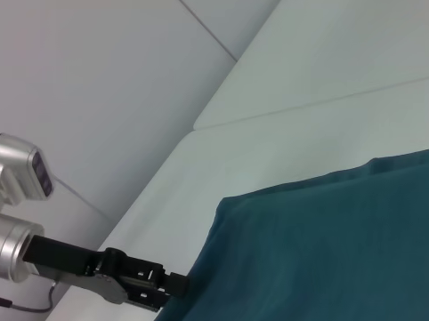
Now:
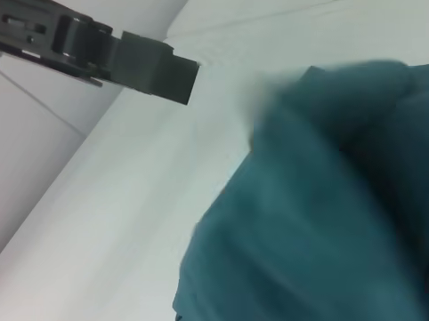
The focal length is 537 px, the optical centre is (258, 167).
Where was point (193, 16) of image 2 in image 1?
[219, 109]
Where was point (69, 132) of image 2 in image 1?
[98, 217]
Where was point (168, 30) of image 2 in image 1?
[194, 125]
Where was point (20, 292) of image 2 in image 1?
out of view
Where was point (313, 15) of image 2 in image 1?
[332, 108]
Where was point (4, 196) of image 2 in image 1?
[36, 285]
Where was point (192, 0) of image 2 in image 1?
[218, 94]
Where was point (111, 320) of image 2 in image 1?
out of view
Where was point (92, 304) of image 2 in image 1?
out of view
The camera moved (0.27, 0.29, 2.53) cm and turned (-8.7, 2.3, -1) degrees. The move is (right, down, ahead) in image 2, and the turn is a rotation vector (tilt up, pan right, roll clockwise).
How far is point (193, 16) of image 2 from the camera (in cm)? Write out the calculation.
In image 1: (219, 109)
Lens distortion: small
Without the rotation = (219, 109) rotated by (8.7, -2.3, 1) degrees = (198, 23)
Shift in y = 23 - 16 = 7 px, too small to triangulate
Depth ~ 88.6 cm
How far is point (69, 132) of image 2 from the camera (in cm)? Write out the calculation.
In image 1: (98, 217)
Lens distortion: small
Without the rotation = (98, 217) rotated by (8.7, -2.3, 1) degrees = (74, 132)
Shift in x = 74 - 69 = 5 px, too small to triangulate
Depth ~ 91.4 cm
